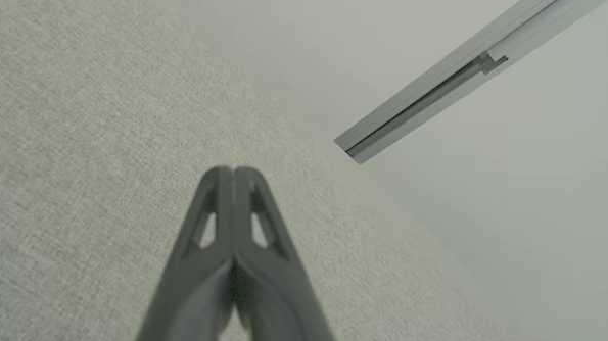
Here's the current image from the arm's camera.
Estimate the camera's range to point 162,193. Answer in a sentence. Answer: Point 162,193 sits 238 mm from the camera.
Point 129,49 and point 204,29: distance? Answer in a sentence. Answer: The real-world distance between point 129,49 and point 204,29 is approximately 118 mm.
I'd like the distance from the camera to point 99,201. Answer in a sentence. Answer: From the lens, point 99,201 is about 207 mm away.
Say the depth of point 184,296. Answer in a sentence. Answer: Point 184,296 sits 71 mm from the camera.
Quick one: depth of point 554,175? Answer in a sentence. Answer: The distance from the camera to point 554,175 is 807 mm.
